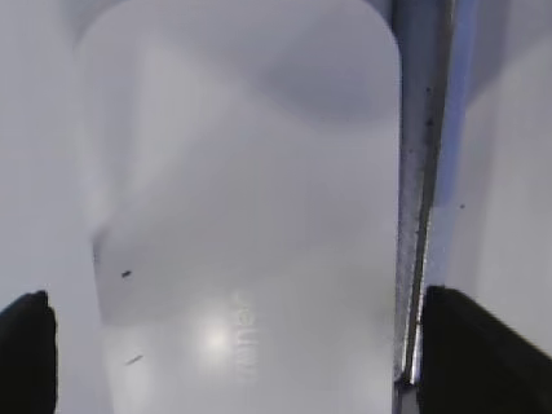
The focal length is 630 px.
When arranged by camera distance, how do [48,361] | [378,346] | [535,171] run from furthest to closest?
[535,171]
[378,346]
[48,361]

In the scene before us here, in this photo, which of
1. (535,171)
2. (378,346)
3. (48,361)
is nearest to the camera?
(48,361)

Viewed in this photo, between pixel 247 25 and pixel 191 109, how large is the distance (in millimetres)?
19

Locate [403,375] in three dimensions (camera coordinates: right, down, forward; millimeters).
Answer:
(35, 46, 176)

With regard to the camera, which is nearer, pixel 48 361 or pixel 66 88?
pixel 48 361

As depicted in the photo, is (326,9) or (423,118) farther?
(423,118)

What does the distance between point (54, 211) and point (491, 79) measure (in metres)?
0.113

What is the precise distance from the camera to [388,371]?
14.3 cm

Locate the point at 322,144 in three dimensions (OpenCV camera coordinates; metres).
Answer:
(0.009, -0.012, 0.125)

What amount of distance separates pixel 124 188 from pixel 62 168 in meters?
0.038

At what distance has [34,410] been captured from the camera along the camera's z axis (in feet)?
0.348

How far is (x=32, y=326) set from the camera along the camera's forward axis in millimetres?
104

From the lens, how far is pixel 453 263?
0.173m

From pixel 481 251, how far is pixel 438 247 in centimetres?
1.3

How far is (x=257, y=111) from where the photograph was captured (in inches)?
4.86

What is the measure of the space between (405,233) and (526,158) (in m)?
0.035

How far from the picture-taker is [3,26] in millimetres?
144

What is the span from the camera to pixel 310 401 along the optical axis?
5.71 inches

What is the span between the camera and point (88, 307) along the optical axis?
174mm

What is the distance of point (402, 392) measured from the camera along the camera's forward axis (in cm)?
17.7

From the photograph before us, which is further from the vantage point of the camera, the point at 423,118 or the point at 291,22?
the point at 423,118

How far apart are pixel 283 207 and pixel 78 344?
0.085 meters

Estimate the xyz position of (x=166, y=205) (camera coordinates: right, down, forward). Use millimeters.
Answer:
(-22, 0, 128)
